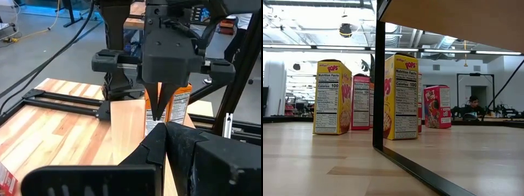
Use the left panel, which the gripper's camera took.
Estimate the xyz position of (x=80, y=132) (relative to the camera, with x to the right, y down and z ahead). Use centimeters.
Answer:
(-16.4, 11.2, 59.9)

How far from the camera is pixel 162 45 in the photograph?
7.43 inches

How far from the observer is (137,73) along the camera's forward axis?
25.7 cm

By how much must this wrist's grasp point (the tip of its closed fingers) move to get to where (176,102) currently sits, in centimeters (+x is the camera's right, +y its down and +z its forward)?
(7.1, -1.1, 24.1)

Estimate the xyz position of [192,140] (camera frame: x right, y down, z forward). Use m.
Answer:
(0.024, 0.016, 0.064)

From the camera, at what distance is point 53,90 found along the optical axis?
782 mm

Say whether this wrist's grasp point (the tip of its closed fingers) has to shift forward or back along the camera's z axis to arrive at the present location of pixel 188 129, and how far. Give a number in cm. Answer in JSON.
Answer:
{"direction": "back", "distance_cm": 2.5}

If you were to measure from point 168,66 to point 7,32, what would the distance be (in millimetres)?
4303

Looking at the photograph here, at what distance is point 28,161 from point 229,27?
4.094 meters

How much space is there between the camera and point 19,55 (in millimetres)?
2981

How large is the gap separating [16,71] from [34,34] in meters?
1.513

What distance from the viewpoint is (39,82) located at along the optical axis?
92.02 inches

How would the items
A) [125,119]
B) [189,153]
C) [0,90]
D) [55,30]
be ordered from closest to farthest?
[189,153] → [125,119] → [0,90] → [55,30]

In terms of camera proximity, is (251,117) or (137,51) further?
(137,51)

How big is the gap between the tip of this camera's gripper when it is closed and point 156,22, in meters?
0.163

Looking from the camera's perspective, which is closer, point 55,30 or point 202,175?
point 202,175

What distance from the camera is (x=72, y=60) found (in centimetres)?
284.0

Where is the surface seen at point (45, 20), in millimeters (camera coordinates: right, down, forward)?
(-1988, -1813, 4355)

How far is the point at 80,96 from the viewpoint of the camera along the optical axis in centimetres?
75.3

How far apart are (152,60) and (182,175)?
131mm

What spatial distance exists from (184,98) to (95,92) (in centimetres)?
49.8

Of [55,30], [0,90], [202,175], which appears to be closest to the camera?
[202,175]

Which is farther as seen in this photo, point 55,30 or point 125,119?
point 55,30

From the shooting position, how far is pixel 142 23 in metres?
1.643

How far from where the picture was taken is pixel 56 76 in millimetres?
2473

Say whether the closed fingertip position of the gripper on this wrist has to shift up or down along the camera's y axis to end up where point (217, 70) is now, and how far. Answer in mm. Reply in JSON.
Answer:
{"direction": "up", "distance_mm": 59}

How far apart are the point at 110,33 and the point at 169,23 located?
0.257 metres
